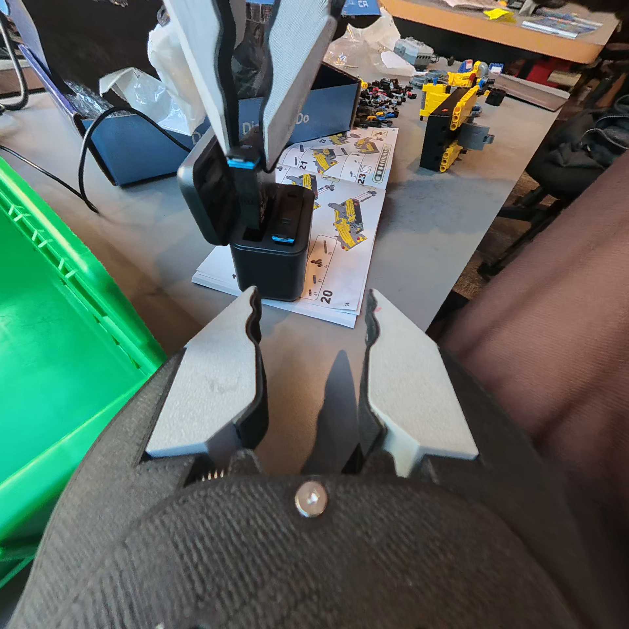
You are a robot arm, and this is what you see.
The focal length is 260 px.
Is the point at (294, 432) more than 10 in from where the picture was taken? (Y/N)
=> N.
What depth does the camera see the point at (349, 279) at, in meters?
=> I'd say 0.215 m.
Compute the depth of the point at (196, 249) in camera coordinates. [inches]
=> About 8.7 in.
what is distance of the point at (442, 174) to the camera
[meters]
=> 0.340 m from the camera.
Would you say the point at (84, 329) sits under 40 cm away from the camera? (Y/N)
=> Y.
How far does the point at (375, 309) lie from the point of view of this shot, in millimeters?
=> It's 113 mm away.
